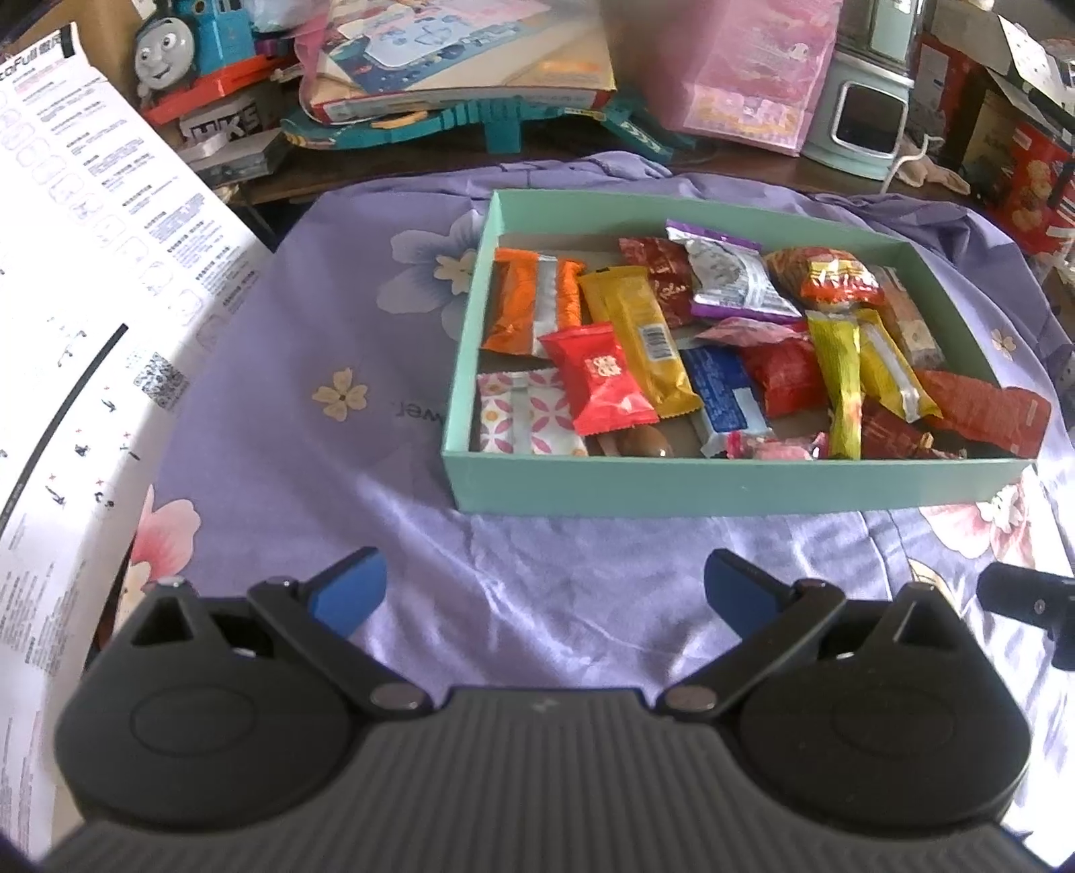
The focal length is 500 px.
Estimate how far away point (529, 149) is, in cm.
49.1
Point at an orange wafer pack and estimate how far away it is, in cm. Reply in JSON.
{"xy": [539, 301], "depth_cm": 31.9}
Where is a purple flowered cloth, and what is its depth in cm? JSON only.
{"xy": [304, 452], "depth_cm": 27.7}
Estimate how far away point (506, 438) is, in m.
0.27
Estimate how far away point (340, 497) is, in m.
0.26
